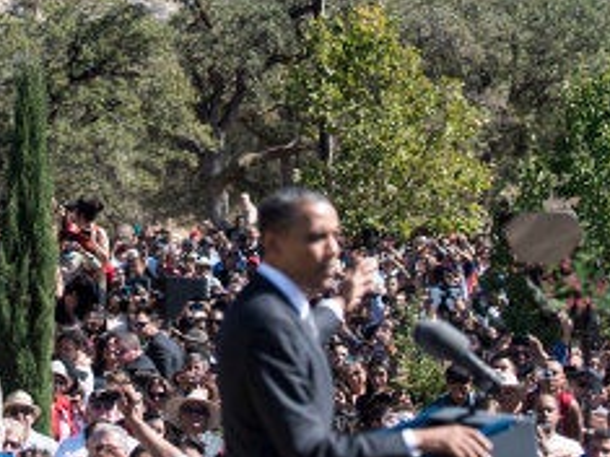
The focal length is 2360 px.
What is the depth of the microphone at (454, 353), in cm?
553.9
